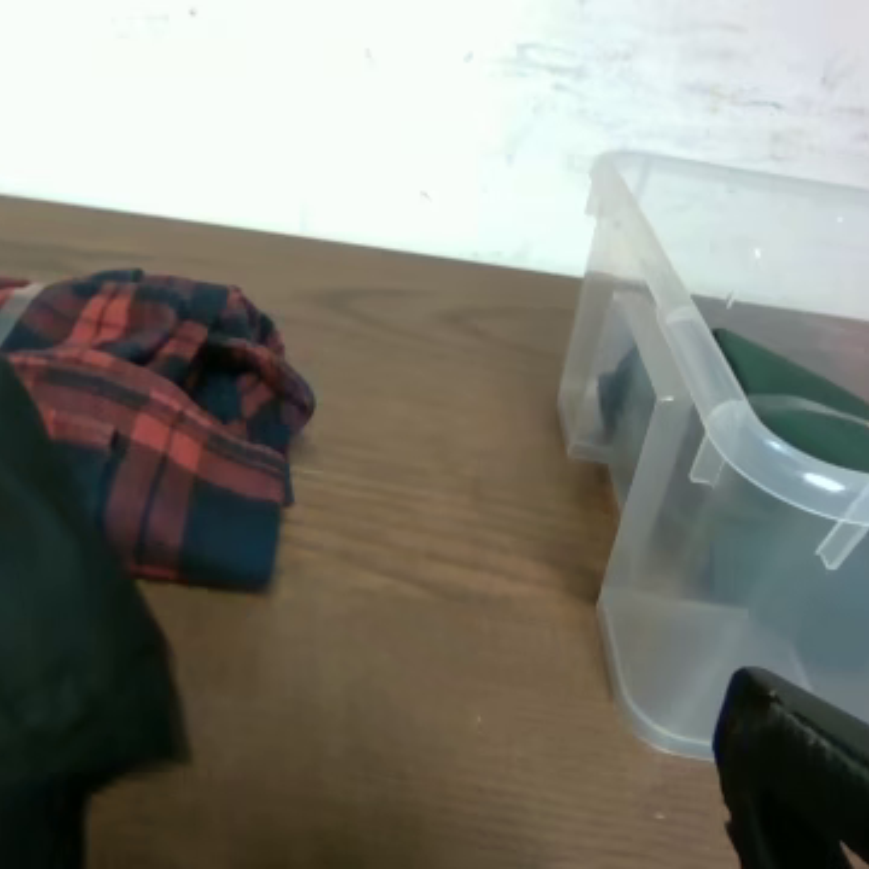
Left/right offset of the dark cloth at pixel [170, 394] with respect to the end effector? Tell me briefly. Best guess: 6.3cm to the left.
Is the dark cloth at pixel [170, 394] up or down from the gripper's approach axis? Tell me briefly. Move the gripper down.
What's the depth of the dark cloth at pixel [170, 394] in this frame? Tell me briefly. Roughly 31.1cm from the viewpoint.
